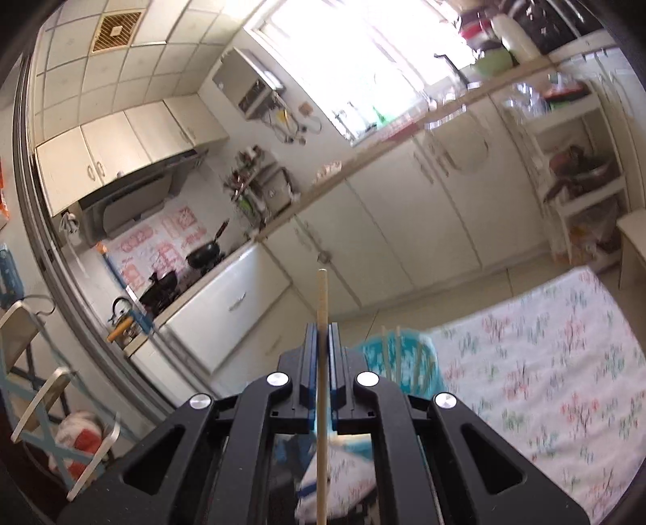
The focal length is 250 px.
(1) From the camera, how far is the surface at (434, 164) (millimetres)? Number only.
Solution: 843
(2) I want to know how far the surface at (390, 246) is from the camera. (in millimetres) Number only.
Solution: 1150
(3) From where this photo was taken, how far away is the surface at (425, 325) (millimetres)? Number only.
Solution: 1072
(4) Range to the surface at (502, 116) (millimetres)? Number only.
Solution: 592
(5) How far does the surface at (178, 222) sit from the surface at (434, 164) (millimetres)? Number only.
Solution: 1798
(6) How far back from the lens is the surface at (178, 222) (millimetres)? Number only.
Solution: 1695
